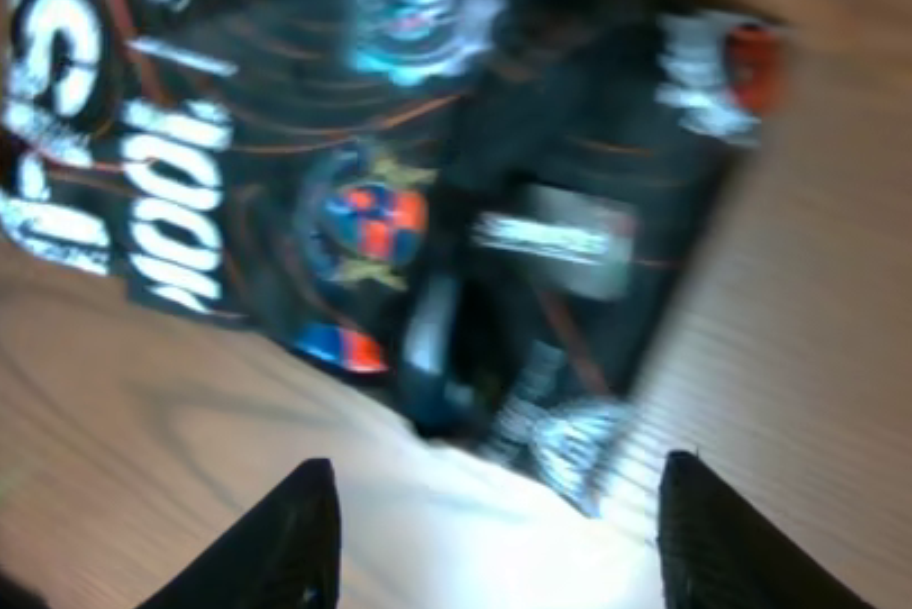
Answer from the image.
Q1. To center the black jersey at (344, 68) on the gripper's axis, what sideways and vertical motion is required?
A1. You'd move 4.4 centimetres left and 3.1 centimetres up.

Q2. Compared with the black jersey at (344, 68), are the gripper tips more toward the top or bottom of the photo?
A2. The gripper tips are nearer the bottom of the photo than the black jersey at (344, 68).

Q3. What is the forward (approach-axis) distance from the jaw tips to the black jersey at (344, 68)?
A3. Roughly 13.9 centimetres ahead of the tips.

